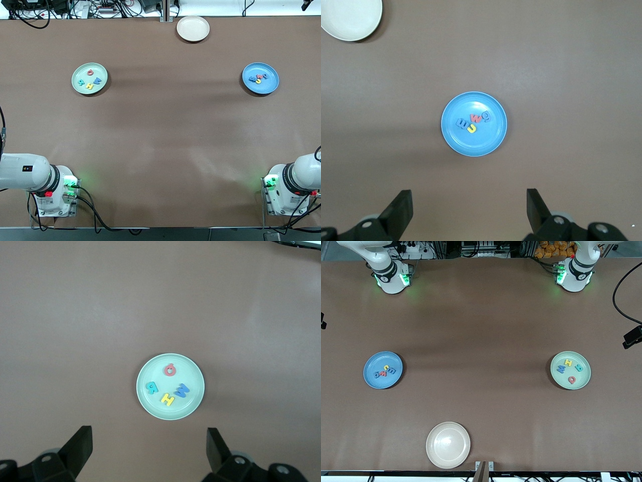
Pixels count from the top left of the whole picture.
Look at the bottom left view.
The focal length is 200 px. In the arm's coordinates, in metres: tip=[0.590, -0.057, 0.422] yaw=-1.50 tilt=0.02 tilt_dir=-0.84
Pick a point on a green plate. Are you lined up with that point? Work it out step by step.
Green plate: at (150, 401)
Spot straight below the gripper: (156, 373)
Offset right in the image ≈ -0.021 m
Offset up in the image ≈ -0.083 m
Image right, in the arm's axes = (cos(yaw), sin(yaw)) = (cos(-1.50), sin(-1.50)) = (0.071, -0.997)
Image up, in the arm's axes = (-sin(yaw), cos(yaw)) = (0.997, 0.071)
Move = offset right × image right + offset up × image up = -0.021 × (0.071, -0.997) + (-0.083) × (0.997, 0.071) = (-0.084, 0.015) m
Goal = tip + move = (0.590, -0.057) + (-0.084, 0.015) = (0.506, -0.042) m
Distance to move = √((-0.084)² + 0.015²) = 0.085 m
Lined up (within 0.02 m)? 0.085 ≥ 0.02, so no
